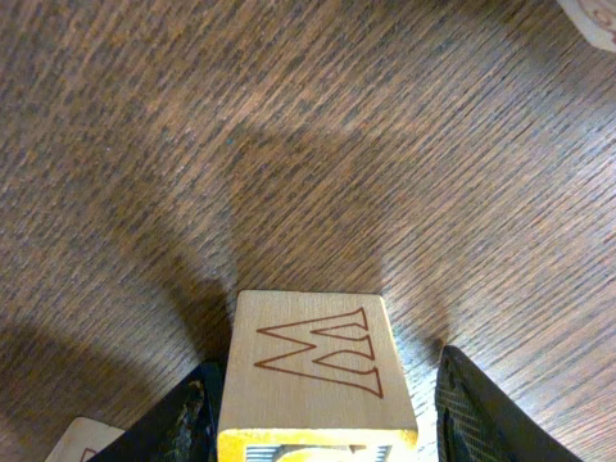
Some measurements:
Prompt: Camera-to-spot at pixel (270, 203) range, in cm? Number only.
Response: 8

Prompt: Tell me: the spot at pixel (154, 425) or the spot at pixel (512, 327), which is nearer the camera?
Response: spot at pixel (154, 425)

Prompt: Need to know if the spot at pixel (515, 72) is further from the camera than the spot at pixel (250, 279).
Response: No.

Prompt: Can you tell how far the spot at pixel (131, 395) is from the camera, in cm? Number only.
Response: 10

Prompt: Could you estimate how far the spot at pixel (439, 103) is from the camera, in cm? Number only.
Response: 7

